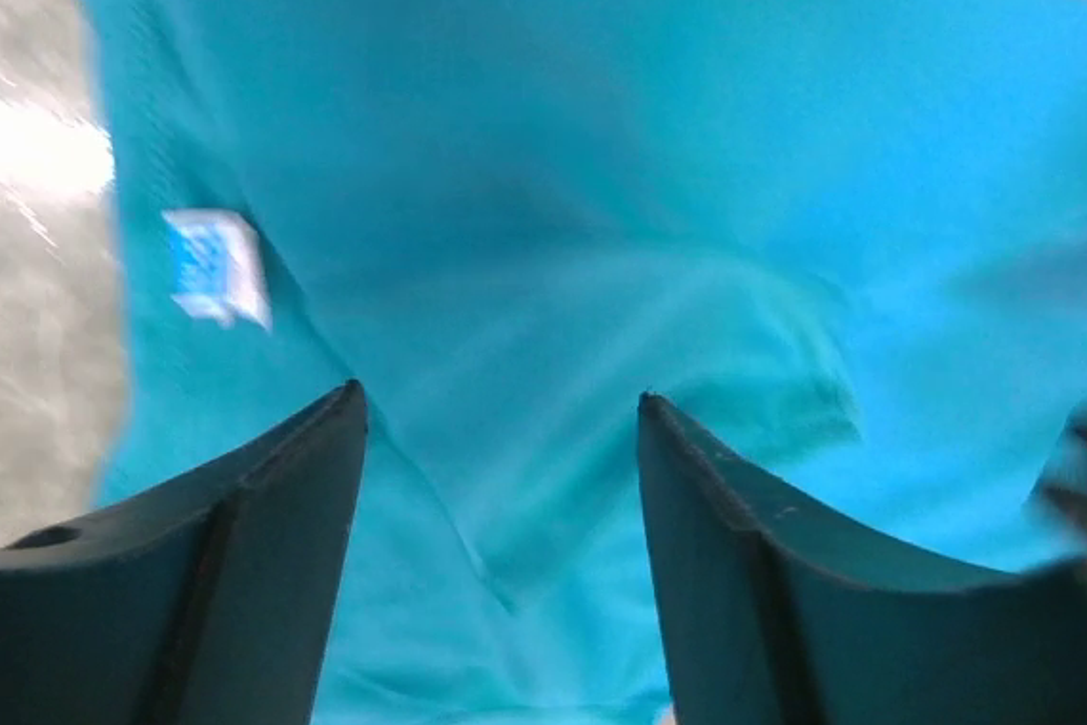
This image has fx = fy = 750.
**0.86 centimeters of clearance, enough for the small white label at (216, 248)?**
No.

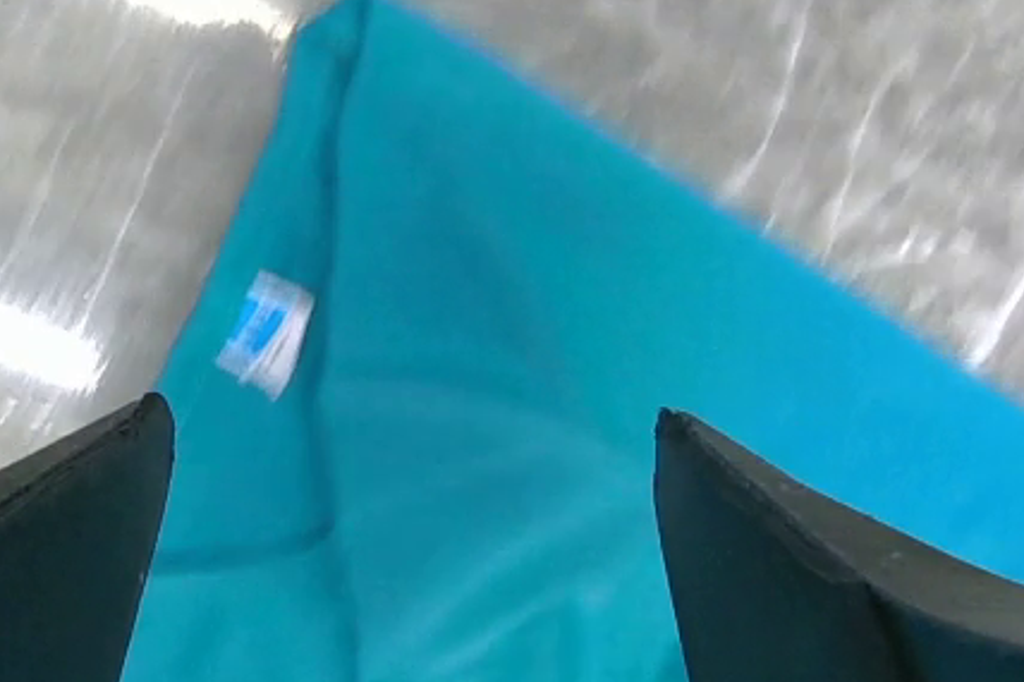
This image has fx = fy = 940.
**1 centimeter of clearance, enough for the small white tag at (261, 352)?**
No.

